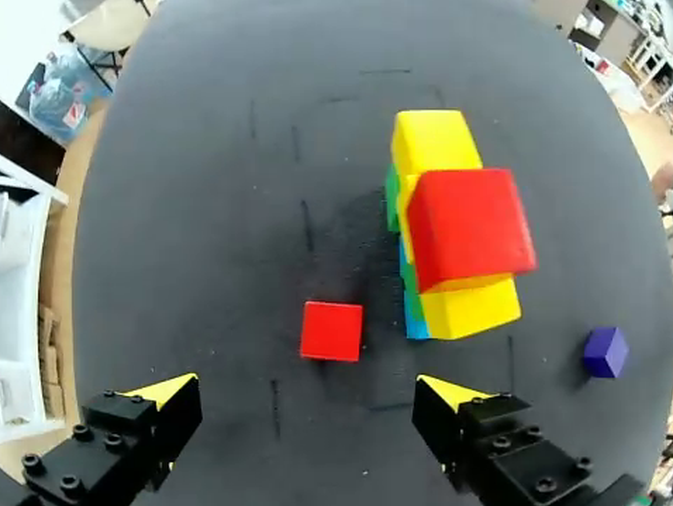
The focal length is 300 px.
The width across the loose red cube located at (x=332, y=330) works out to 3.1 centimeters.
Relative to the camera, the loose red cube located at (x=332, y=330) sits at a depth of 15.3 centimeters.
